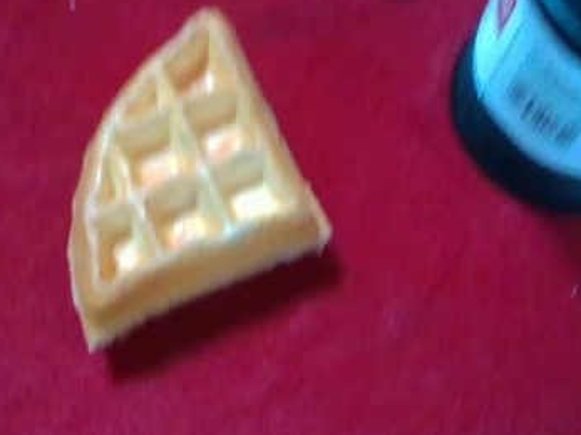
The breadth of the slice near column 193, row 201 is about 70 mm.
